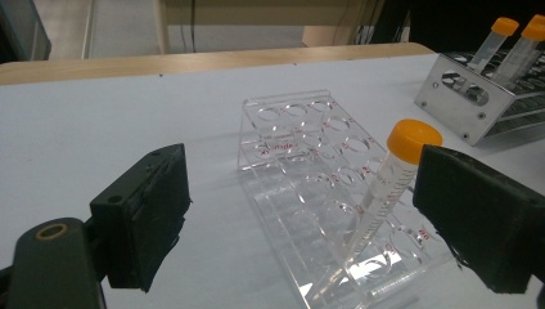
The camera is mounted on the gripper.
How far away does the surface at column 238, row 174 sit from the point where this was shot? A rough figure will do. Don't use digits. two hundred fifty-three millimetres
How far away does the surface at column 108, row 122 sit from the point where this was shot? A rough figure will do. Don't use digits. two hundred seventy-nine millimetres
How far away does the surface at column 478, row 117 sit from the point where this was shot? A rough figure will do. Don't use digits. three hundred twenty-four millimetres
